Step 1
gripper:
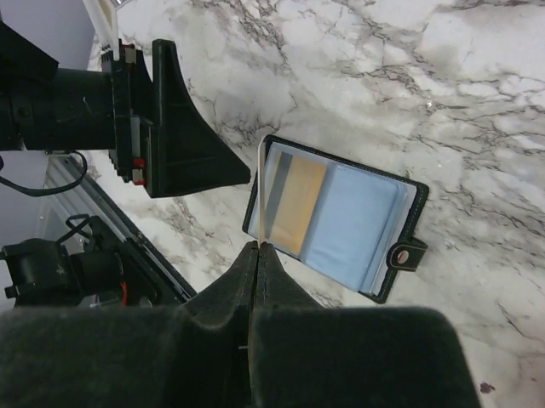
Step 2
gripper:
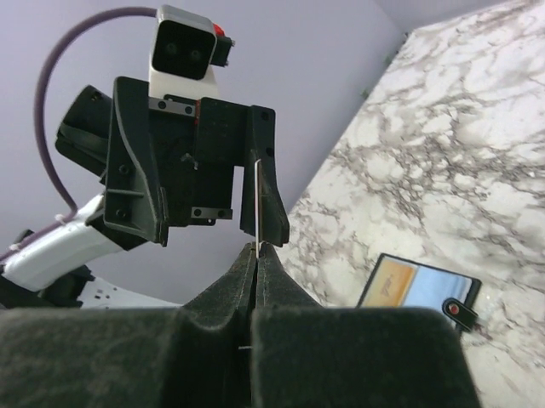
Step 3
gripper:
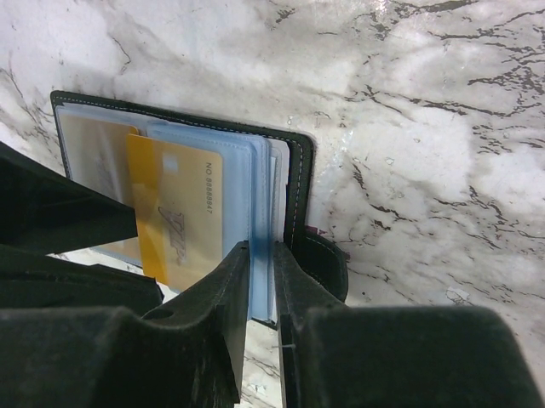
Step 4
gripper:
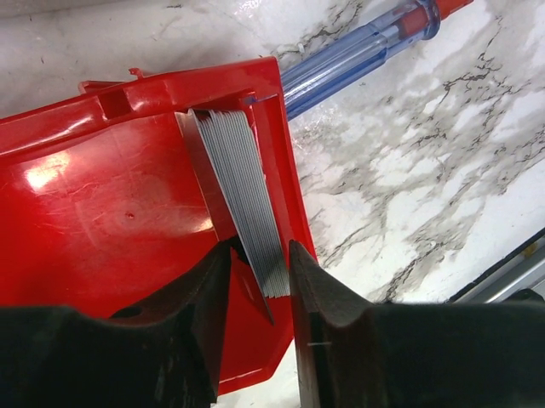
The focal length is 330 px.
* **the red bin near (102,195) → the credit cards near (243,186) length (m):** 0.089
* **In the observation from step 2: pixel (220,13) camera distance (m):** 0.711
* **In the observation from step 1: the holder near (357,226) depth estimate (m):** 0.275
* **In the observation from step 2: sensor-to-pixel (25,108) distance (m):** 0.630
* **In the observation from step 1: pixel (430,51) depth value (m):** 0.245
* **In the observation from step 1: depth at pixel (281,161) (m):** 0.314
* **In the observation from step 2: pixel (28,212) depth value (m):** 0.676
